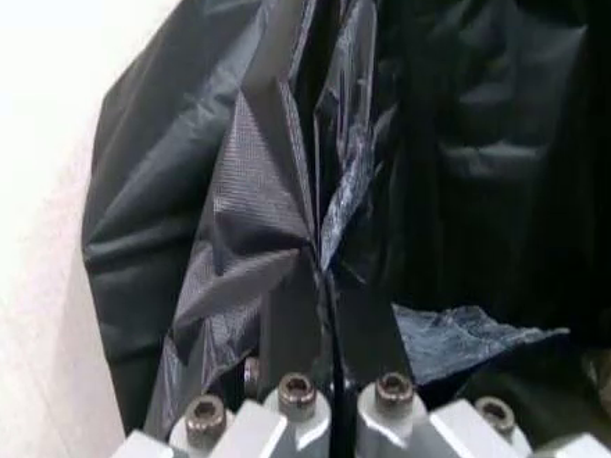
Is point (114, 329) at less than 0.3 m from the camera? (yes/no)
yes
What's the straight distance from point (228, 342) over to point (10, 88) (meters)? Digits only.
0.144
Tell me: point (281, 254) or point (188, 53), which is nearer the camera?
point (281, 254)
Which is farther from the spot the photo was taken from, point (228, 342) or point (68, 185)?
point (68, 185)
